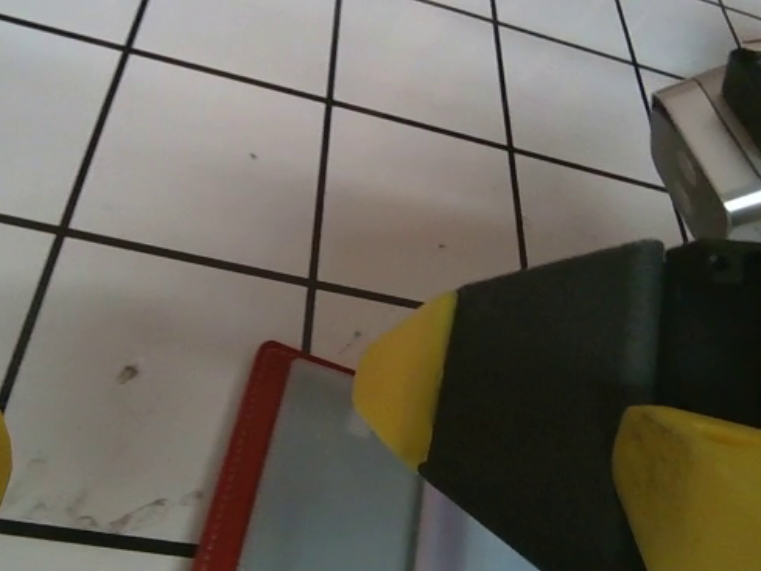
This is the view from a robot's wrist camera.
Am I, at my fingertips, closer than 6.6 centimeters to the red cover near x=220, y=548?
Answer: no
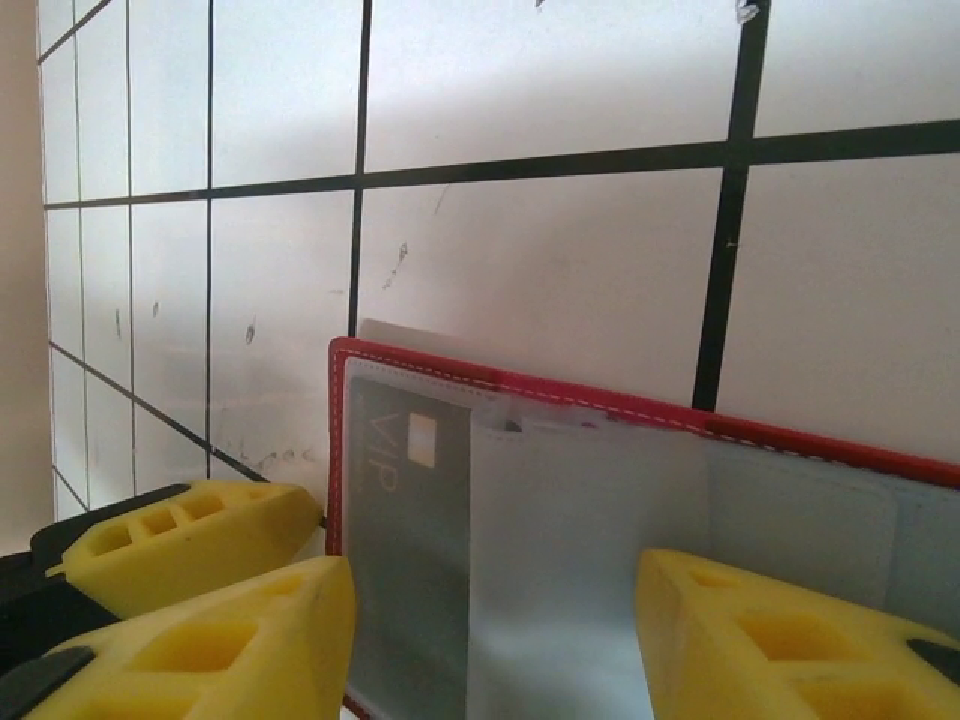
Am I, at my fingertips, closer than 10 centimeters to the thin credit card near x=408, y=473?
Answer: yes
